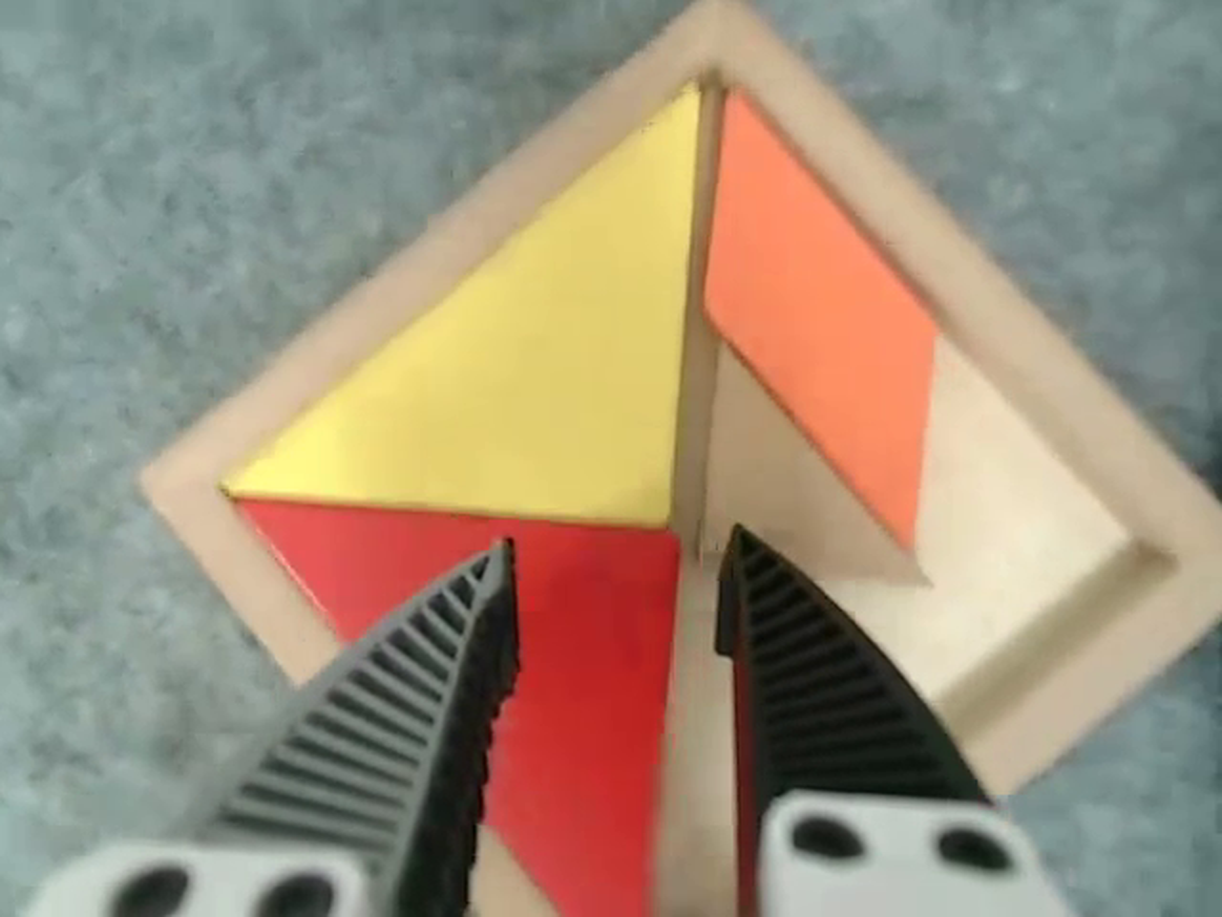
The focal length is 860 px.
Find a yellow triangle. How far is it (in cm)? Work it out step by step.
Pixel: (524, 400)
Opposite edges: (458, 285), (662, 522)
Apparent size = √((662 − 458)² + (522 − 285)²) = 313 px
Physical size ≈ 5.0 cm
Depth = focal length × physical size / apparent size = 860 × 5.0 / 313 = 13.7 cm
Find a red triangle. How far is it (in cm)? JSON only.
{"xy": [579, 730], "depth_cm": 13.6}
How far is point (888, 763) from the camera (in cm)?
8.4
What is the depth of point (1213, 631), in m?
0.139
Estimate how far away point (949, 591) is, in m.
0.138
